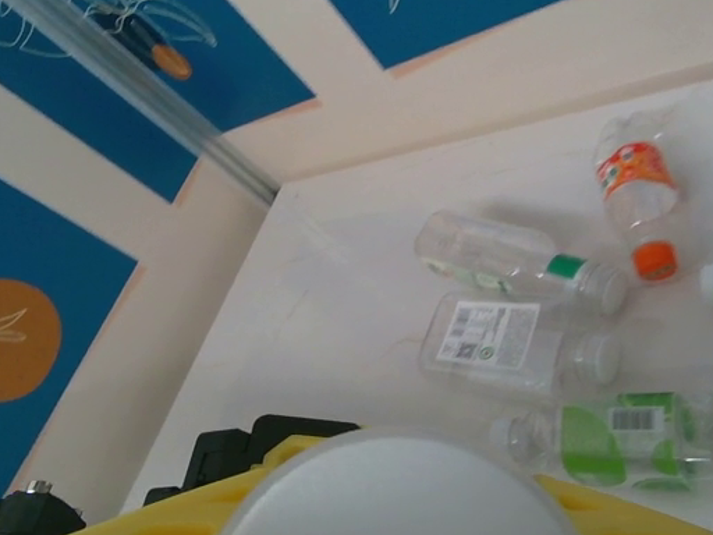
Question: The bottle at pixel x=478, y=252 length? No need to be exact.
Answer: 0.21 m.

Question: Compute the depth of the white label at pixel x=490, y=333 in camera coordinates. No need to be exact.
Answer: 0.46 m.

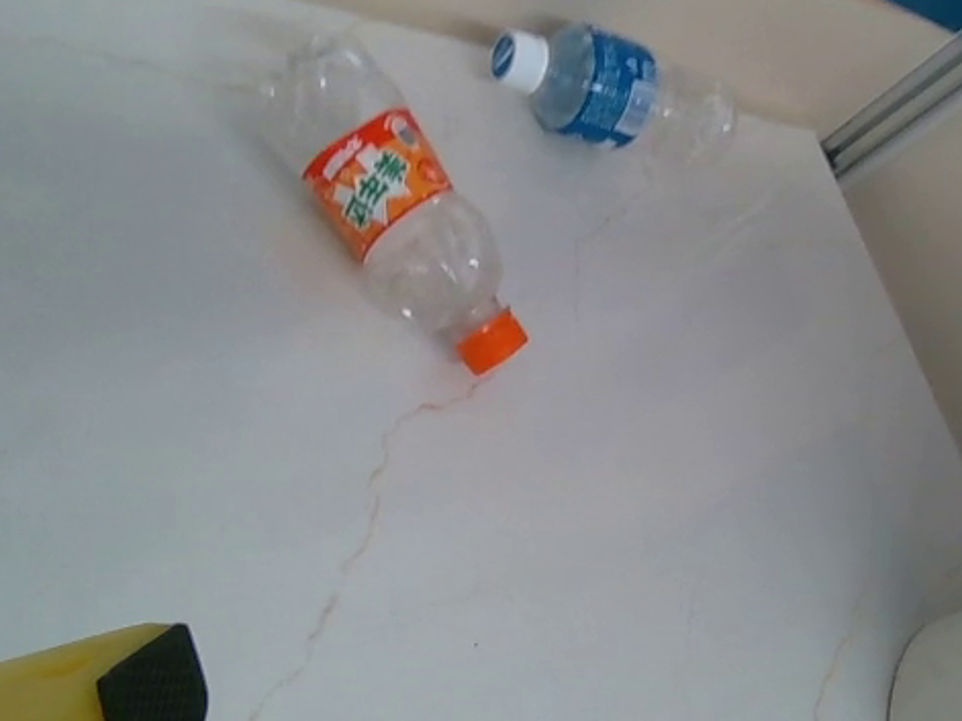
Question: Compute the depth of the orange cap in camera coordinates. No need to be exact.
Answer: 0.35 m.

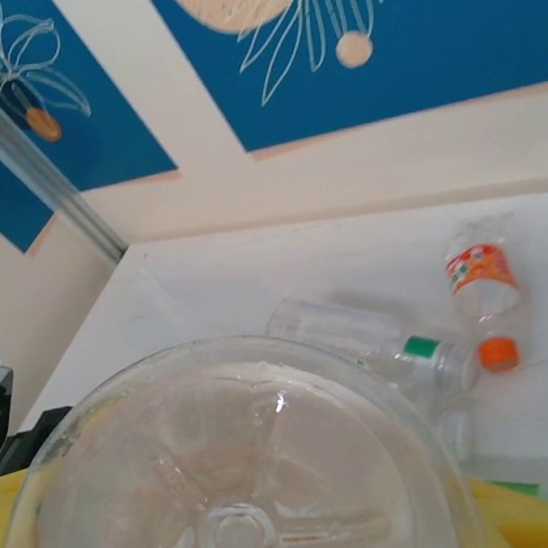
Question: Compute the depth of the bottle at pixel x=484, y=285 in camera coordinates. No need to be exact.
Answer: 0.46 m.

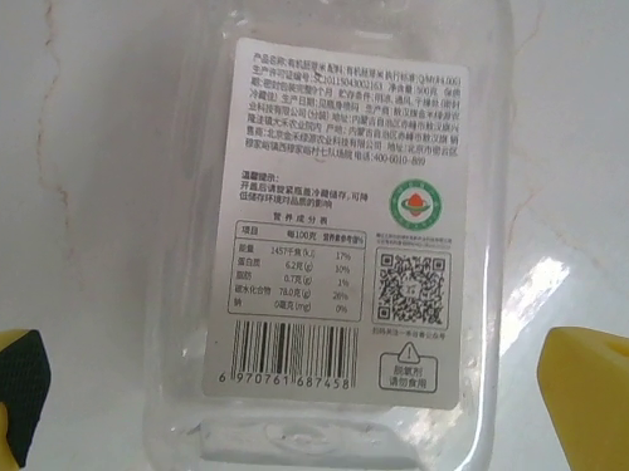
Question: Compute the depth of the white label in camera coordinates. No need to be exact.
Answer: 0.12 m.

